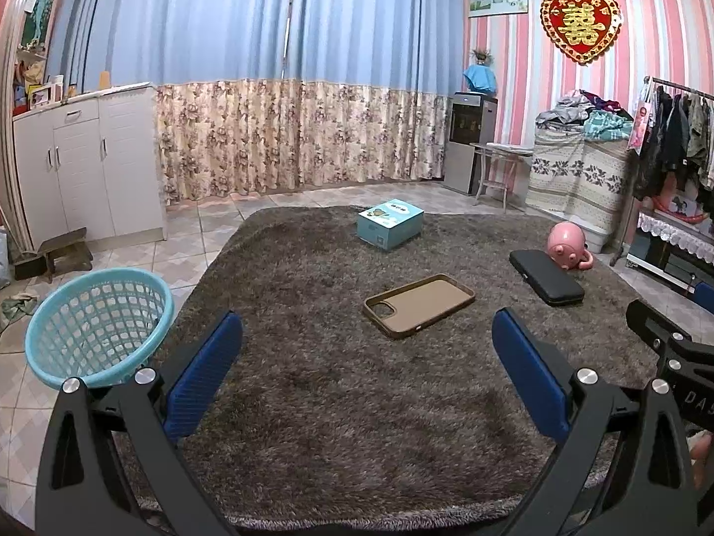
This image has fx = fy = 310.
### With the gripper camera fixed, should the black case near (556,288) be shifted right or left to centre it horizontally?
left

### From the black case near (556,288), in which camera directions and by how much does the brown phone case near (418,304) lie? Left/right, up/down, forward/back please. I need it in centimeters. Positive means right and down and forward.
-22.2, 0.6, -1.2

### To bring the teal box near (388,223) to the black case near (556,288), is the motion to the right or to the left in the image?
right

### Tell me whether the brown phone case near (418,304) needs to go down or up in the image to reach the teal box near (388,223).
up

